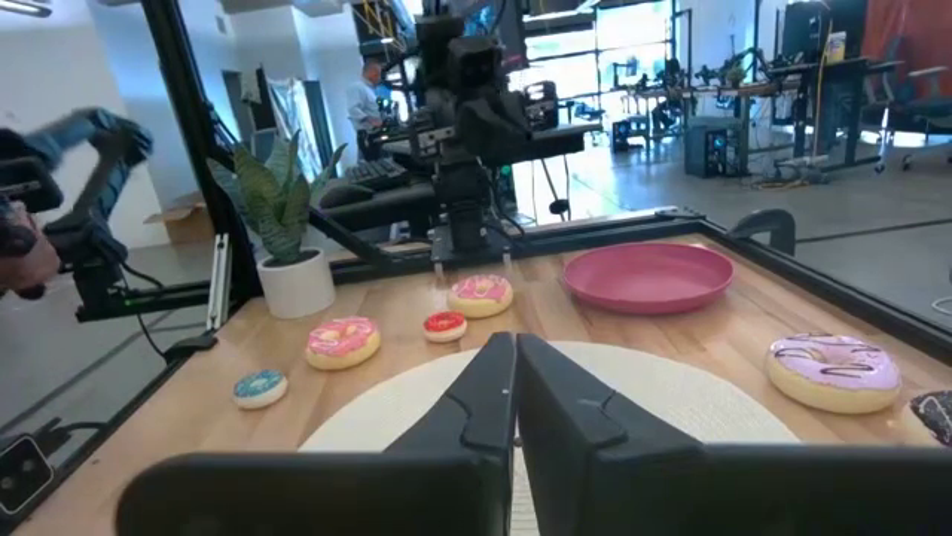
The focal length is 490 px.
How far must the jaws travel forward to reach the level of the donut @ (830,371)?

Around 0.203 m.

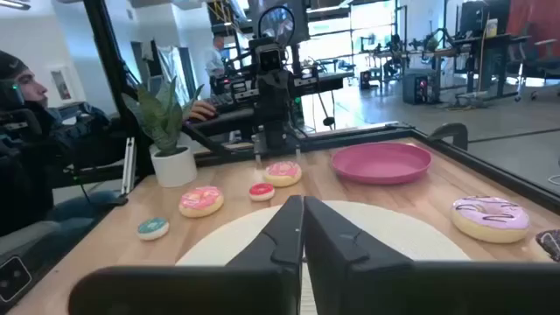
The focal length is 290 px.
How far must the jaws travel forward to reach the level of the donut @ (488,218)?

Around 0.203 m.

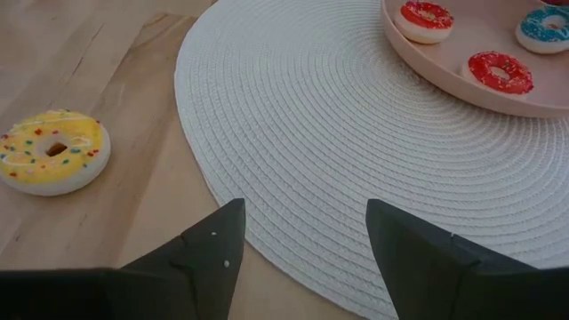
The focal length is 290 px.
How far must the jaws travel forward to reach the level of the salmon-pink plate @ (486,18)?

Around 0.227 m.

